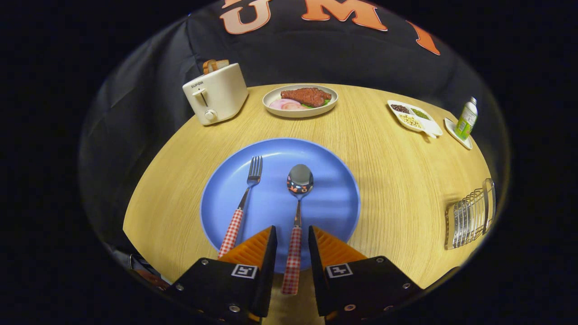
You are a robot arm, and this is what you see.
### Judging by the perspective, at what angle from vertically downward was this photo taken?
38°.

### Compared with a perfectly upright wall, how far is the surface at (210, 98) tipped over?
1°.

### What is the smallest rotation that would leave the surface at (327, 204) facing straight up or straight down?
9°.

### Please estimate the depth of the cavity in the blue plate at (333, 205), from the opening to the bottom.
1.2 in.

